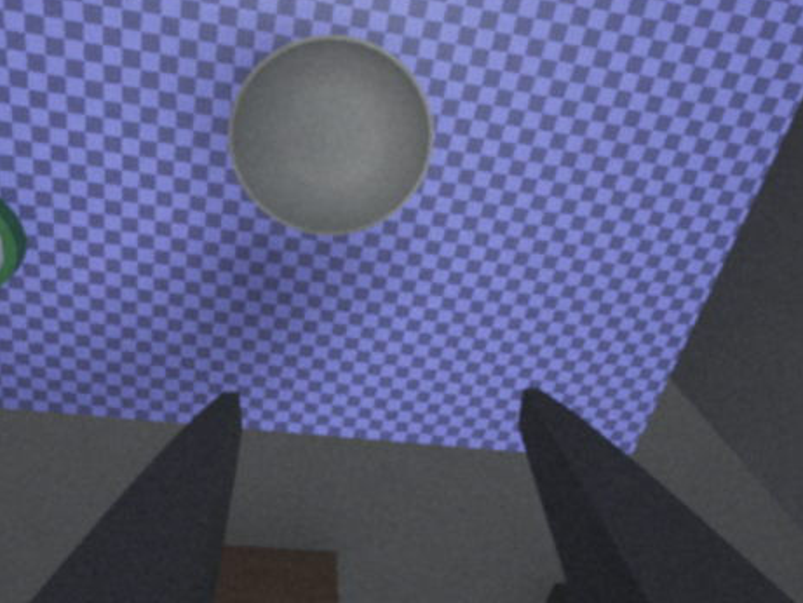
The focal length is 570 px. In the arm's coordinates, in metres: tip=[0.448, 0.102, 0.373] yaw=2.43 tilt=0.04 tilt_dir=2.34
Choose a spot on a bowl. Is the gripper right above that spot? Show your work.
Bowl: at (331, 135)
Where the gripper would land: (337, 129)
Error right in the picture ≈ -0.004 m
Error up in the picture ≈ -0.005 m
Picture right, in the arm's axes = (cos(yaw), sin(yaw)) = (cos(2.43), sin(2.43)) = (-0.757, 0.653)
Picture up, in the arm's axes = (-sin(yaw), cos(yaw)) = (-0.653, -0.757)
Move = error right × picture right + error up × picture up = -0.004 × (-0.757, 0.653) + (-0.005) × (-0.653, -0.757) = (0.006, 0.001) m
Goal = tip + move = (0.448, 0.102) + (0.006, 0.001) = (0.454, 0.103) m
Length of the move = √(0.006² + 0.001²) = 0.006 m
Lined up (within 0.02 m)? 0.006 < 0.02, so yes
